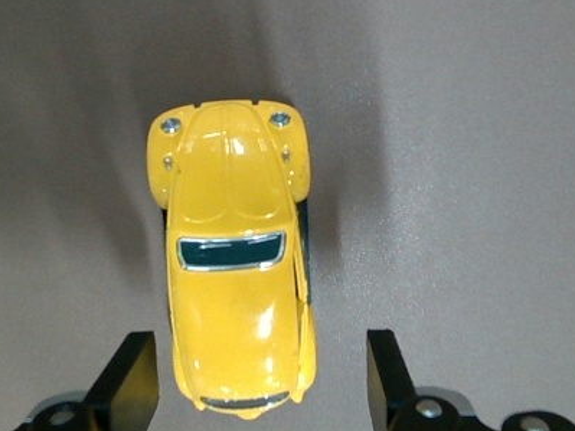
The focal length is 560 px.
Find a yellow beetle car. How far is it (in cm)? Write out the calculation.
Position in the image: (229, 167)
Opposite edges: (226, 101), (236, 414)
Span in the image = √((236 − 226)² + (414 − 101)²) = 313 px
True span ≈ 8.6 cm
Depth = focal length × true span ÷ span in the image = 560 × 8.6 ÷ 313 = 15.4 cm
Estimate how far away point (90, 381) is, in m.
0.186
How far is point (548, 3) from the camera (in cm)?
16.5
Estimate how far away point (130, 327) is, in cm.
18.2
